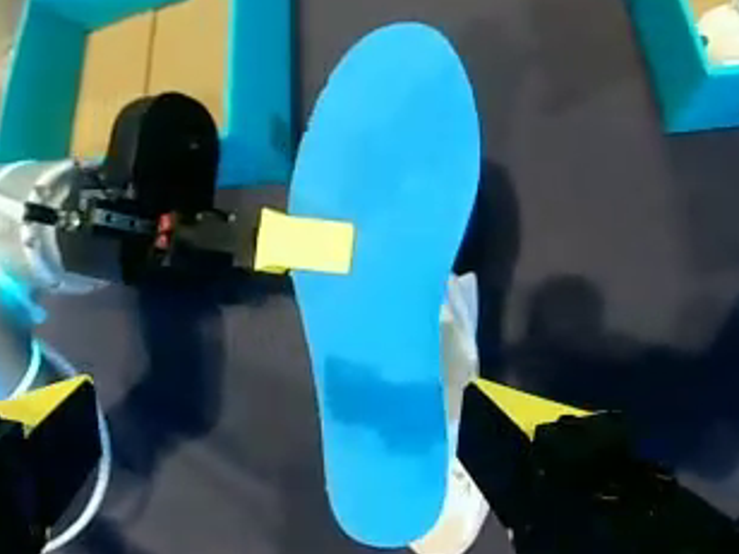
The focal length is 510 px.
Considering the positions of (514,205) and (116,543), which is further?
(116,543)

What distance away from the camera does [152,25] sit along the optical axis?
1.998 feet

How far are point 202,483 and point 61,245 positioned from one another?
39.0 cm

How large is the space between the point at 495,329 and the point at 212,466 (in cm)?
34.8

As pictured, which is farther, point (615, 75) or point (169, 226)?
point (615, 75)

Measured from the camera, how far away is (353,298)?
218mm

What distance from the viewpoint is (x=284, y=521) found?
0.516 m

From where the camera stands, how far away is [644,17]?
418mm

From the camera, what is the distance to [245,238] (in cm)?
21.7

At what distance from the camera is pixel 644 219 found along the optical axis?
447 millimetres

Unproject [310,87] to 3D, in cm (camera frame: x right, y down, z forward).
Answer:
(-6.4, -21.6, 54.6)

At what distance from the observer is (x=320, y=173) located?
0.756 feet

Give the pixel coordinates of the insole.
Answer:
[380, 265]

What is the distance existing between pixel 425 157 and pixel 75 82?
670mm

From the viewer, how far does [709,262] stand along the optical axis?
42.7 centimetres

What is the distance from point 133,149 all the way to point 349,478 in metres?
0.202

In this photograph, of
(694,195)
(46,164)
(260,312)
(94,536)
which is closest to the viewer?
(46,164)

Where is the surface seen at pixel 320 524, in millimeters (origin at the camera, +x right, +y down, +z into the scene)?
(-43, 272, 506)
